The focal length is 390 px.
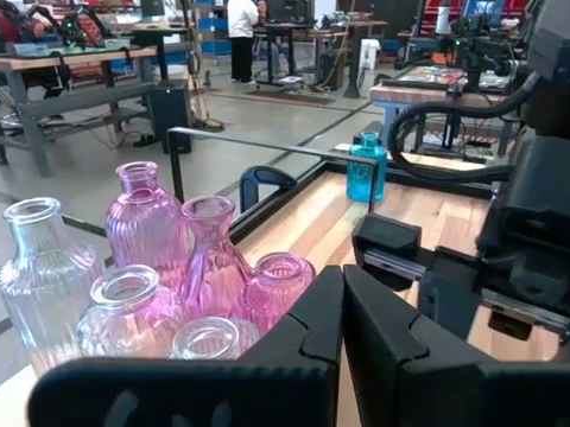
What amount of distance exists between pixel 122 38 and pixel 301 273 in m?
4.027

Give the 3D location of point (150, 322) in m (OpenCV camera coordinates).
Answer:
(-0.075, 0.061, 0.219)

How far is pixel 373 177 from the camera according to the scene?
58.5cm

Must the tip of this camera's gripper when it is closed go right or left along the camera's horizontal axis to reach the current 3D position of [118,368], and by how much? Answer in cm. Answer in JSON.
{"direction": "left", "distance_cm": 3.2}

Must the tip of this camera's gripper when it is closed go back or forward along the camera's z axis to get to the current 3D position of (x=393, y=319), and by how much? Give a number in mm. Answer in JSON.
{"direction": "back", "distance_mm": 38}

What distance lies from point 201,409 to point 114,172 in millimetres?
3472

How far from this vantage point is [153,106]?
3450mm

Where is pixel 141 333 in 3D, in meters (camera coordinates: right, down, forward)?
(-0.078, 0.066, 0.215)

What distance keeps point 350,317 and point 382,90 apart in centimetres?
168.3

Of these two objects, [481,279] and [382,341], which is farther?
[481,279]

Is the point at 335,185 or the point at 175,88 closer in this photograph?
the point at 335,185

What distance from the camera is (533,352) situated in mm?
340

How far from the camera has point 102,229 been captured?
7.790ft

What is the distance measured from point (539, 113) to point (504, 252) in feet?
0.239

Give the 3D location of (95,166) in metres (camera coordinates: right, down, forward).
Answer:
(-1.579, -0.392, 3.319)

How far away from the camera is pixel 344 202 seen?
0.636 m

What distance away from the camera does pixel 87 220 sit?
2.487 meters

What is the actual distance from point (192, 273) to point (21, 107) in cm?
348.9

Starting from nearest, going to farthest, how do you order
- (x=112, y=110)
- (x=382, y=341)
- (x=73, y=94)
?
(x=382, y=341)
(x=73, y=94)
(x=112, y=110)

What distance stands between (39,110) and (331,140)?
2428 mm

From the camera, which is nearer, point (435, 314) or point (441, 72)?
point (435, 314)

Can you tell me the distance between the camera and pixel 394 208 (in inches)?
24.21

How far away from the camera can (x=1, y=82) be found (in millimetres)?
3450

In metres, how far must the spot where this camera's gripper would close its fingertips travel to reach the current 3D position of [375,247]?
0.105

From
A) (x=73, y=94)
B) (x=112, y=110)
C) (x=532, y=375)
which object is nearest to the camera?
(x=532, y=375)

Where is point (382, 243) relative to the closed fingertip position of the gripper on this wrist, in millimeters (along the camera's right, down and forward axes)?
(34, -4, 91)

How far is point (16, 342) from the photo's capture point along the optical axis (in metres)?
1.578
